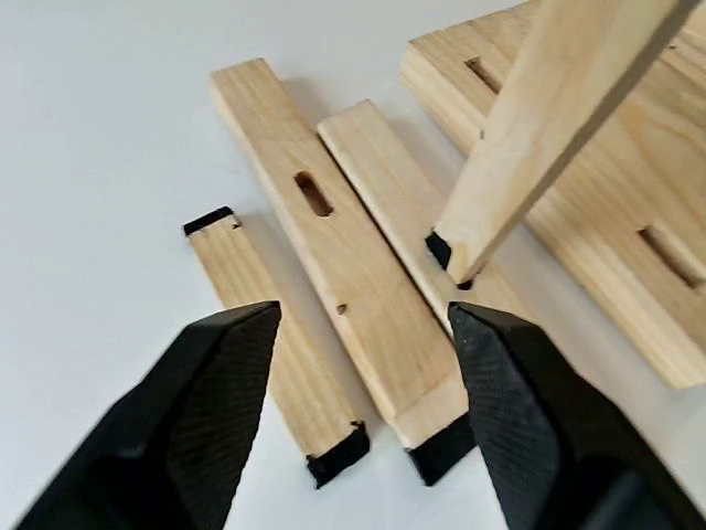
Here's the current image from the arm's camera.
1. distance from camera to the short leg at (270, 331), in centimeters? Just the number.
9.3
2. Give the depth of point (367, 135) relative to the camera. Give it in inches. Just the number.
7.3
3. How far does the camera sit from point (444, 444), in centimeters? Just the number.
13.4
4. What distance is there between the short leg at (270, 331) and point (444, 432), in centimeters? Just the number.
8.5
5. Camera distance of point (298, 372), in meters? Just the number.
0.133
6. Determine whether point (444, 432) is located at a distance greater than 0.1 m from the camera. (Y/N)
Y.
